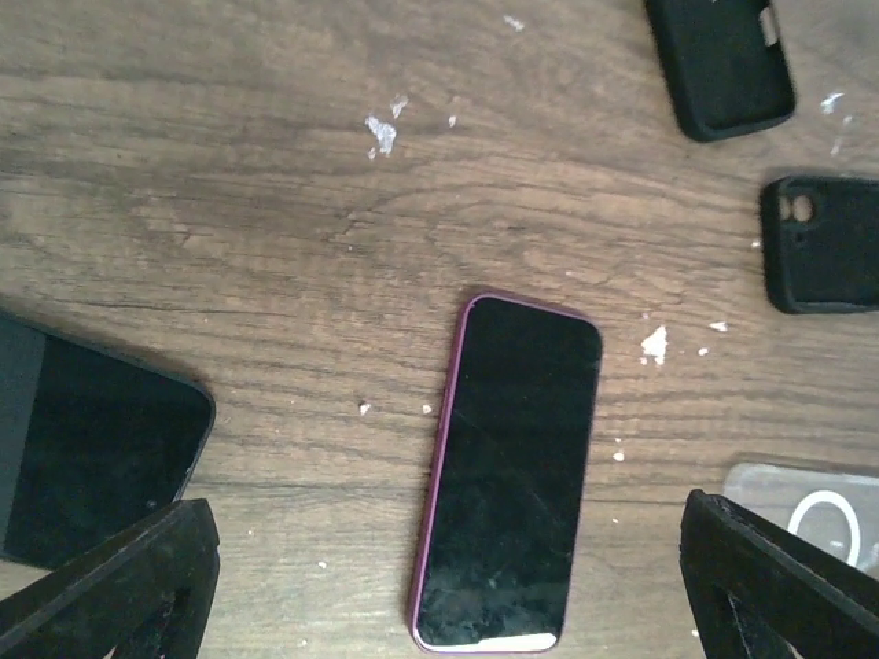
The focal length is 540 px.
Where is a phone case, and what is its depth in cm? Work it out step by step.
Position in the image: (819, 220)
Edge pixels: (819, 176), (819, 312)
Span in pixels = 312 − 176 = 136 px
Real span ≈ 7.8 cm
Depth = focal length × real span ÷ span in pixels = 540 × 7.8 ÷ 136 = 31.0 cm
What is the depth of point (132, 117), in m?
0.193
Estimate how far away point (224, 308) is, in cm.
20.1
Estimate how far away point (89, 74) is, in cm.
18.9
